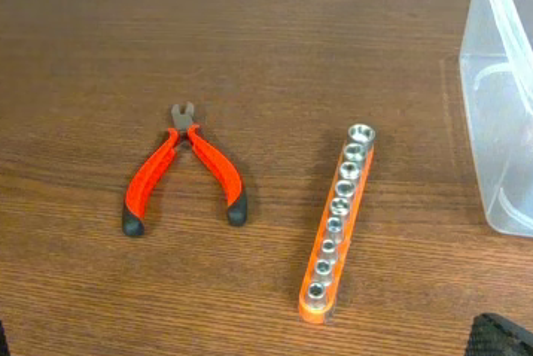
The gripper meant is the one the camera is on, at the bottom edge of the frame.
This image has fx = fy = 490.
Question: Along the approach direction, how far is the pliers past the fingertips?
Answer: About 22.9 cm, forward only.

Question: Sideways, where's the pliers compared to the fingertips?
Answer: Roughly 3.7 cm left for the pliers.

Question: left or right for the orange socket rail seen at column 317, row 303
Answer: That's right.

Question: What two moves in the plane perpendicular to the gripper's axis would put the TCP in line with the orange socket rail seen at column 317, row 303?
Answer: It's 3.7 cm right and 8.4 cm down in the gripper's frame.

